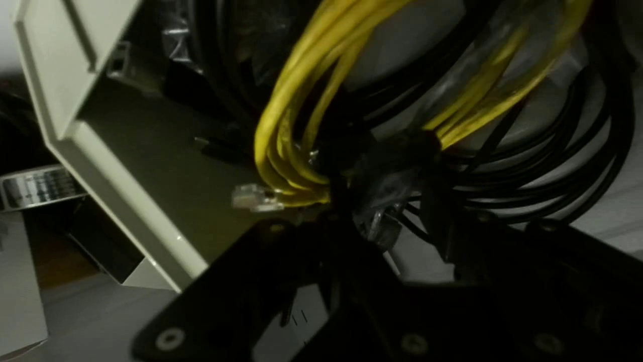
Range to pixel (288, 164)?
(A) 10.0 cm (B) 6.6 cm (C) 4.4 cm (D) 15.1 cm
(D)
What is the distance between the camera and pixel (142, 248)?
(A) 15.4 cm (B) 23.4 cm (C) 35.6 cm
(A)
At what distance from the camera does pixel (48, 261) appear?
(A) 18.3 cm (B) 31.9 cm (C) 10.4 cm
(B)
